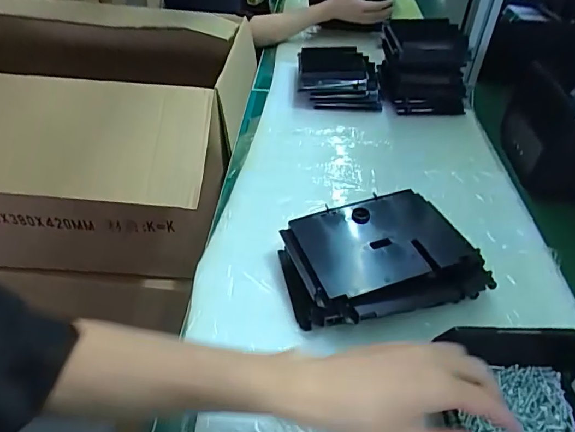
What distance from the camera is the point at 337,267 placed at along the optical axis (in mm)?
456

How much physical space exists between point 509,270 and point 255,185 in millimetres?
357

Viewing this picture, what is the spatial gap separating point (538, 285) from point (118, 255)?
2.385 feet

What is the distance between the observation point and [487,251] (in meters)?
0.533

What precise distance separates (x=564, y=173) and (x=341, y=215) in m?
0.365

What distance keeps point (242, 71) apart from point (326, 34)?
29.5 centimetres

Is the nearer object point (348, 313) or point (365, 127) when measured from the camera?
point (348, 313)

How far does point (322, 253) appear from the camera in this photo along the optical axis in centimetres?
47.2

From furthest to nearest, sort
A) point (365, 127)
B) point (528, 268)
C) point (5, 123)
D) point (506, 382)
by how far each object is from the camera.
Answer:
point (365, 127)
point (5, 123)
point (528, 268)
point (506, 382)

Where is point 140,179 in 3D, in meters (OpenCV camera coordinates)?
(-0.196, -0.049, 0.592)

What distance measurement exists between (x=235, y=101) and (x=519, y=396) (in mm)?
786

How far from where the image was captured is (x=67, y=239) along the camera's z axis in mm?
847

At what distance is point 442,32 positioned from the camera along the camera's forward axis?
755 mm

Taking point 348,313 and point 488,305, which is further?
point 488,305

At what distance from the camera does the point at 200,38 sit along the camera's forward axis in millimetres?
808

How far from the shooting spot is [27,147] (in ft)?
2.013

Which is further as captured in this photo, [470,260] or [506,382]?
[470,260]

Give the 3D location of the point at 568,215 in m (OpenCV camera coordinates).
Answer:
(0.440, -0.001, 0.674)

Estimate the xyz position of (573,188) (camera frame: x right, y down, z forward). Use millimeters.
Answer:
(426, -41, 641)

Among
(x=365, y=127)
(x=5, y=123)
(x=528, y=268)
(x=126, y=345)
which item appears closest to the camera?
(x=126, y=345)

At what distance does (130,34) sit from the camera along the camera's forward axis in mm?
850

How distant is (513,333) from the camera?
1.254ft

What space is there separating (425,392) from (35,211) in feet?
2.467
